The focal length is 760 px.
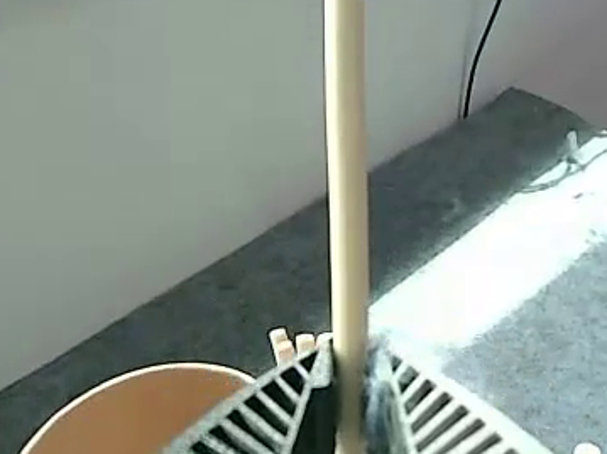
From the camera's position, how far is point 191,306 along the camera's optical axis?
1.644 feet

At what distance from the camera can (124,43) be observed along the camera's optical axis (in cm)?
41.4

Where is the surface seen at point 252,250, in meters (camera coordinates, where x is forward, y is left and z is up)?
(0.537, 0.035, -0.017)

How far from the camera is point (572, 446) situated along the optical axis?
39.0cm

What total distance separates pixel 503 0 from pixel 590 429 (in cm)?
36.8

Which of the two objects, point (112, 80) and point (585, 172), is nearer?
point (112, 80)

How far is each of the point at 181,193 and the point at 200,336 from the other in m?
0.090

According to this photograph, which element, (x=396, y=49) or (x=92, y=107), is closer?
(x=92, y=107)

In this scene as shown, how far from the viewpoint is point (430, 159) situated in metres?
0.601

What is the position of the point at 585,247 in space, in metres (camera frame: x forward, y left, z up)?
(0.505, -0.193, -0.014)

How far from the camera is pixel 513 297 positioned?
47.7cm

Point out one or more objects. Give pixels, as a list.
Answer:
- smooth wooden chopstick (340, 93)

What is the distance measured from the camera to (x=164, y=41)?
428mm

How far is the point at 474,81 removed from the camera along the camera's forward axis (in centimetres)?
64.0

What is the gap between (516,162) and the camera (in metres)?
0.586

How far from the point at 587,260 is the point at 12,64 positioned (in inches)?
14.15

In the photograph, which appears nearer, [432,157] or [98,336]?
[98,336]

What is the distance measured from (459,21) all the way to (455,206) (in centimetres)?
15.2
